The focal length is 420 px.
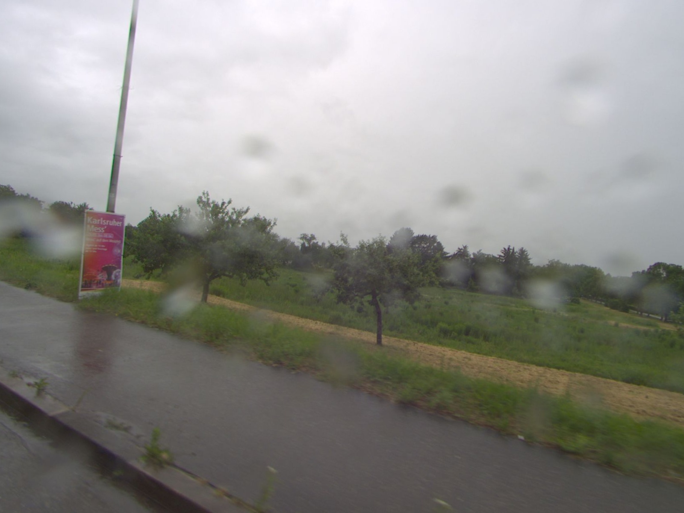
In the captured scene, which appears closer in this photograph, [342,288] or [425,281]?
[425,281]

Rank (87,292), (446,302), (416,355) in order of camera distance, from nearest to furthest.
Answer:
(87,292), (416,355), (446,302)

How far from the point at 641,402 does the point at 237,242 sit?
19.2 metres

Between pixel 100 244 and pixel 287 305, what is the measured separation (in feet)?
96.5

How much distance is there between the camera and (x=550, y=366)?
24.7m

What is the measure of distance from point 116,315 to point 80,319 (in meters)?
0.50

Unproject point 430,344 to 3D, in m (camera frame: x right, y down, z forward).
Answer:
(6.06, 5.78, 28.49)

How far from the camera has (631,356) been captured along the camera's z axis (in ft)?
90.8

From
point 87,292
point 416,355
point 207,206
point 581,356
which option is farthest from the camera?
point 581,356

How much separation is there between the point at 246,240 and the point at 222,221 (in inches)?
76.7

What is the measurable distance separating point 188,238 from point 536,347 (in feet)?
77.5

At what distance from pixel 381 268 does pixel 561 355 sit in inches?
657

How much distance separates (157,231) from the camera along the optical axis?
23271 millimetres

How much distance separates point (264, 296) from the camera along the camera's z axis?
39921 mm

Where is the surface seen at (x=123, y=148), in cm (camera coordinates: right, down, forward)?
(-418, -199, 829)

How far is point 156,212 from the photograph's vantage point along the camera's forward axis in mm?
24125

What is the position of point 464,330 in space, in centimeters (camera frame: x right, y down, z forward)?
(943, 547, 3184)

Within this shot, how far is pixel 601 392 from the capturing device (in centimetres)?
1578

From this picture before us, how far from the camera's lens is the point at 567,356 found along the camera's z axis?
88.4 ft

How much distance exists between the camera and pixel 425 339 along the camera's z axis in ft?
99.1

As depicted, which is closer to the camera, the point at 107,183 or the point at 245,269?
the point at 107,183

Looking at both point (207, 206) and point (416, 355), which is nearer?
point (416, 355)

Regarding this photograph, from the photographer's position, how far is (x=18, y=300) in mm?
7565
